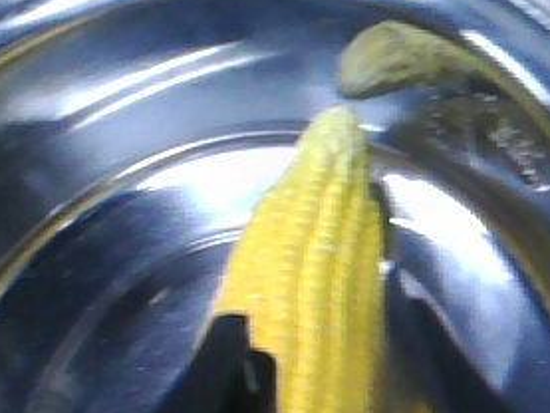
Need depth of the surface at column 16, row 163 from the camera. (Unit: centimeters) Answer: ~28.4 centimeters
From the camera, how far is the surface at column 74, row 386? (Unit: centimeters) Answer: ~30.0 centimeters
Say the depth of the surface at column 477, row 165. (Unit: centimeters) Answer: ~25.0 centimeters
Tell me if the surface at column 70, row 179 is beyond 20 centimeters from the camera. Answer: yes
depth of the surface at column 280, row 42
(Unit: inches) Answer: ~10.5 inches
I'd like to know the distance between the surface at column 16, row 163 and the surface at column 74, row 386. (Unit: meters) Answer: ~0.069 meters
